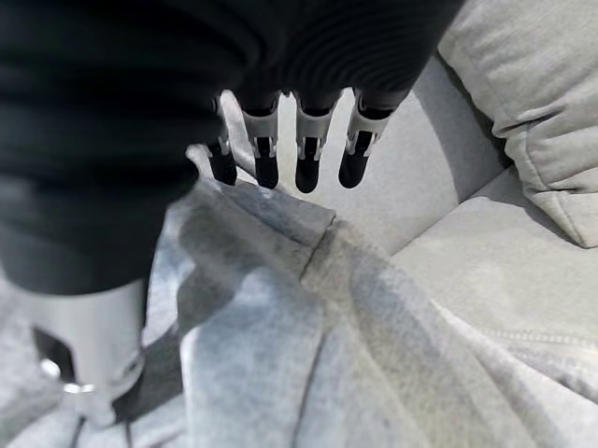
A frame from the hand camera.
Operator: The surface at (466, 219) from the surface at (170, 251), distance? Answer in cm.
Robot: ~40.1 cm.
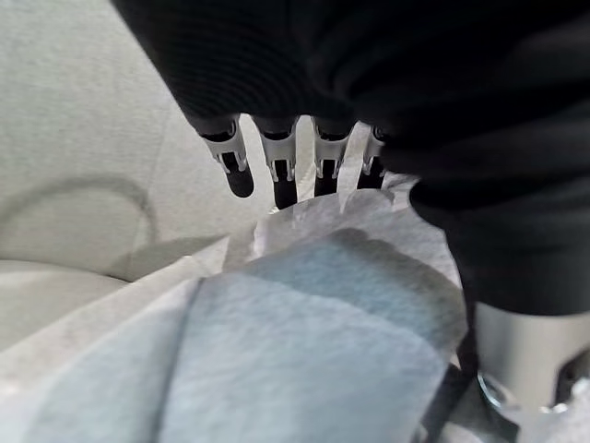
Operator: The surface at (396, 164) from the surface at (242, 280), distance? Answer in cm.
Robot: ~7.2 cm.
